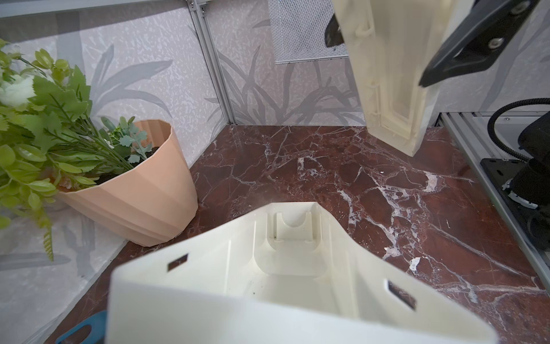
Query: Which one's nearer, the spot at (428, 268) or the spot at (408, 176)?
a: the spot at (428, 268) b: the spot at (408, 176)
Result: a: the spot at (428, 268)
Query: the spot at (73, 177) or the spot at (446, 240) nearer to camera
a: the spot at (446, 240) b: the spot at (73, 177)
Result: b: the spot at (73, 177)
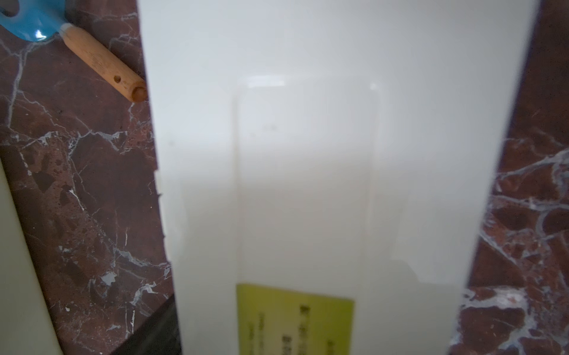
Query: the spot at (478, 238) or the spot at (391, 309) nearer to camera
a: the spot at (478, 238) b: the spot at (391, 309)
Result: b: the spot at (391, 309)
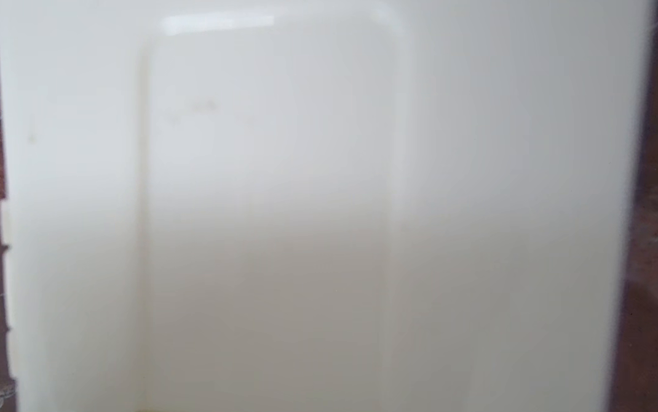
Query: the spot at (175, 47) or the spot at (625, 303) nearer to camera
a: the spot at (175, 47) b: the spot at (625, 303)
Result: a: the spot at (175, 47)
